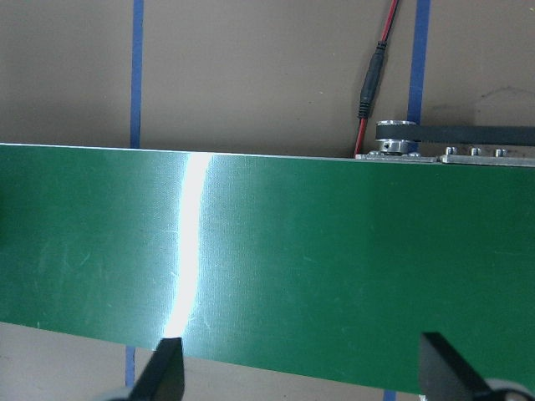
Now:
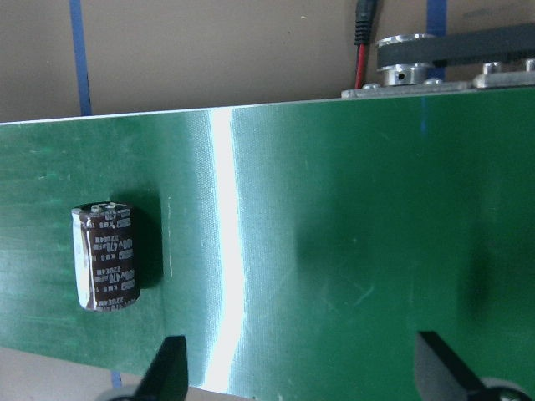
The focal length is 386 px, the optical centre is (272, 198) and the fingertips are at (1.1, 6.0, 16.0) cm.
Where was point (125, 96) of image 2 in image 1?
[171, 133]
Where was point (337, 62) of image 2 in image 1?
[343, 127]
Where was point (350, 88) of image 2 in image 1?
[355, 148]
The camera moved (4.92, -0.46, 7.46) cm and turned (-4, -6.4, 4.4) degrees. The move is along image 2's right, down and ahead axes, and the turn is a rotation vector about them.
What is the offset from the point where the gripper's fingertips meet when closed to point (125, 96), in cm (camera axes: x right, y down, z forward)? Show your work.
Same point in image 1: (171, 133)
Lens distortion: small
With the camera's turn undone = (171, 133) rotated by (4, 6.4, -4.4) degrees = (209, 113)
Disparity in x = 209 − 125 = 84 px
Pixels from centre = 209 − 272 = -63 px
Depth = (focal length × move right − pixels from centre × move ahead) / disparity = (386 × 4.92 − (-63) × 7.46) / 84 = (1899.12 − (-469.98)) / 84 = 2369.1 / 84 = 28.2 cm
Right of the camera = (x − centre x) × depth / focal length = (125 − 272) × 28.2 / 386 = -10.7 cm
Down from the camera = (y − centre y) × depth / focal length = (96 − 198) × 28.2 / 386 = -7.5 cm
From the fingertips = (right, down, depth) − fingertips = (-10.7, -7.5, 28.2) − (1.1, 6.0, 16.0) = (-11.8, -13.5, 12.2) cm
Between the fingers? no
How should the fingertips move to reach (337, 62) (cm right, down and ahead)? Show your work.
Same point in image 1: (343, 127)
Lens distortion: small
With the camera's turn undone = (343, 127) rotated by (4, 6.4, -4.4) degrees = (383, 89)
Disparity in x = 383 − 337 = 46 px
Pixels from centre = 383 − 272 = 111 px
Depth = (focal length × move right − pixels from centre × move ahead) / disparity = (386 × 4.92 − 111 × 7.46) / 46 = (1899.12 − 828.06) / 46 = 1071.06 / 46 = 23.3 cm
Right of the camera = (x − centre x) × depth / focal length = (337 − 272) × 23.3 / 386 = 3.9 cm
Down from the camera = (y − centre y) × depth / focal length = (62 − 198) × 23.3 / 386 = -8.2 cm
From the fingertips = (right, down, depth) − fingertips = (3.9, -8.2, 23.3) − (1.1, 6.0, 16.0) = (2.8, -14.2, 7.3) cm
Between the fingers? no
